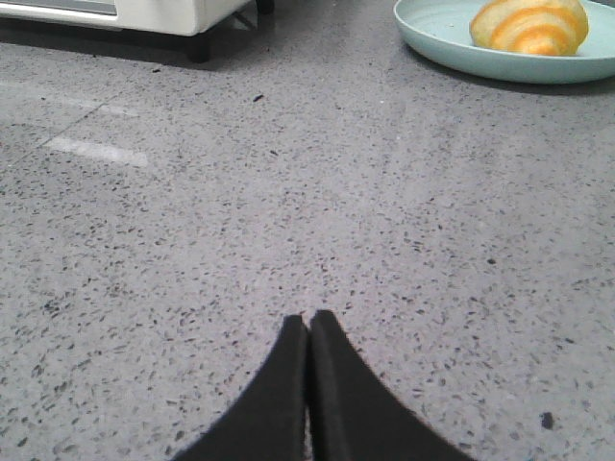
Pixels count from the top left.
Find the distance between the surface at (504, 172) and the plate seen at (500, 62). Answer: about 109 mm
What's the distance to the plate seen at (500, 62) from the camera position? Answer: about 320 mm
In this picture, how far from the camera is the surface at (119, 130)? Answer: about 279 mm
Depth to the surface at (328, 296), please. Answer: about 180 mm
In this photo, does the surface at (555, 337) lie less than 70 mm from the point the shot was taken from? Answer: no
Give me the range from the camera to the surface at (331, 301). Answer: about 178 mm
